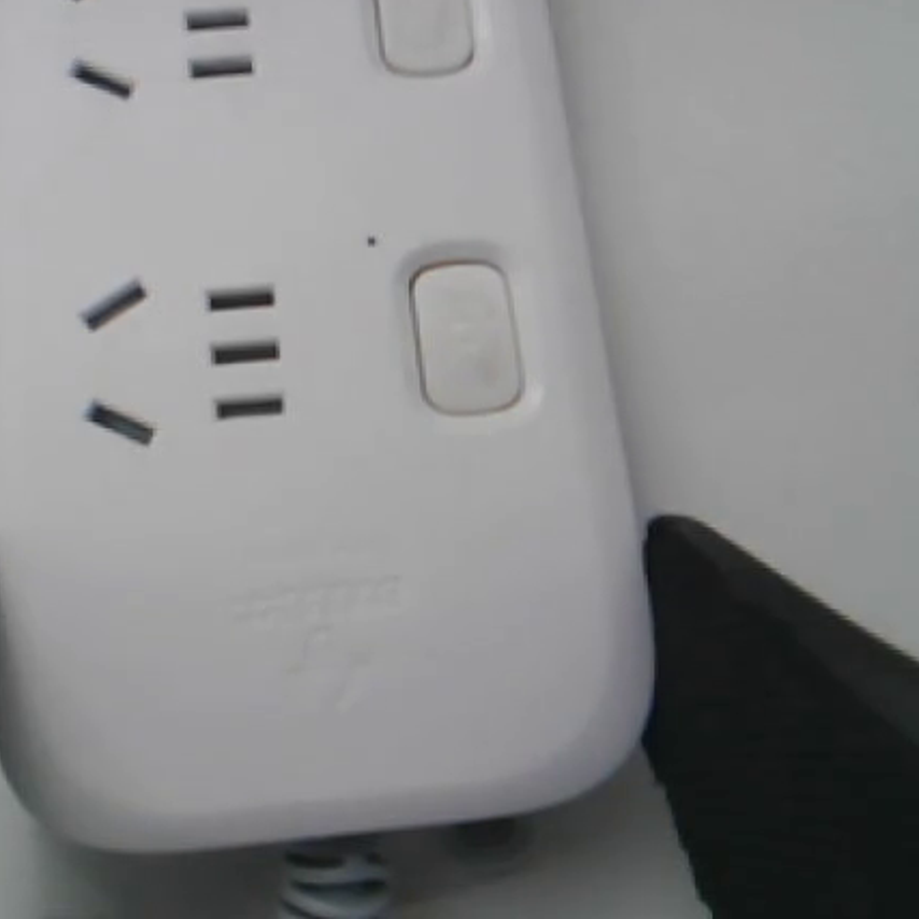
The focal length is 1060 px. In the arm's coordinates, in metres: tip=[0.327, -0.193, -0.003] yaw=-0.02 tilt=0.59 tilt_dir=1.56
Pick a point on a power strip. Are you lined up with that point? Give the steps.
Power strip: pixel (306, 427)
Spot straight below the gripper: (327, 637)
Error right in the picture ≈ -0.002 m
Error up in the picture ≈ 0.021 m
Picture right, in the arm's axes = (cos(yaw), sin(yaw)) = (cos(-0.02), sin(-0.02)) = (1.000, -0.020)
Picture up, in the arm's axes = (-sin(yaw), cos(yaw)) = (0.020, 1.000)
Move = error right × picture right + error up × picture up = -0.002 × (1.000, -0.020) + 0.021 × (0.020, 1.000) = (-0.002, 0.021) m
Target = tip + move = (0.327, -0.193) + (-0.002, 0.021) = (0.325, -0.172) m
Length of the move = √((-0.002)² + 0.021²) = 0.021 m
Lined up (within 0.02 m)? 0.021 ≥ 0.02, so no
